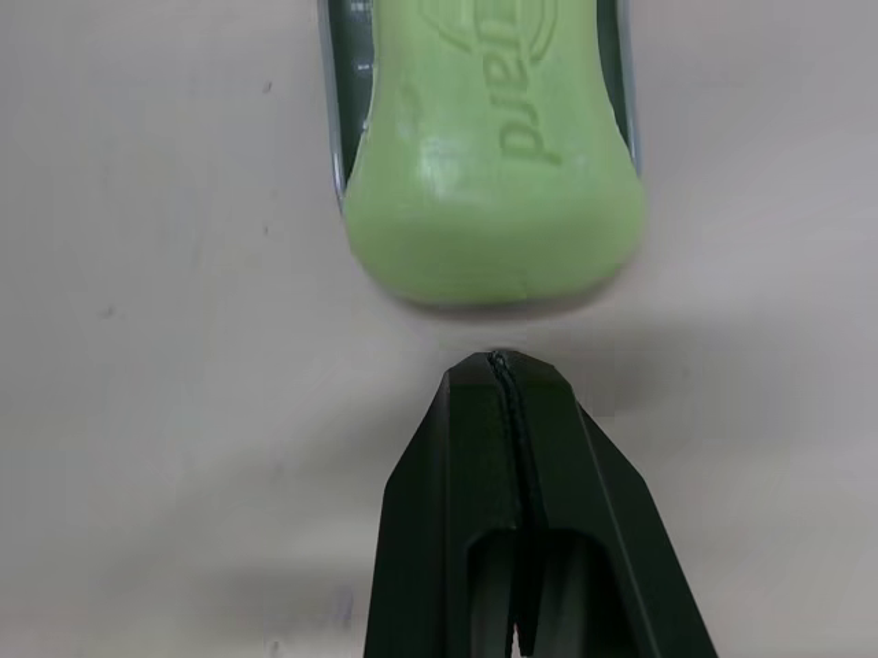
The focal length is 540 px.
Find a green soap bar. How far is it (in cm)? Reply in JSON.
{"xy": [495, 191], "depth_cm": 7.6}
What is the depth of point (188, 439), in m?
0.101
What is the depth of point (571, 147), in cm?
7.7
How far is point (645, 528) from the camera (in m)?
0.061
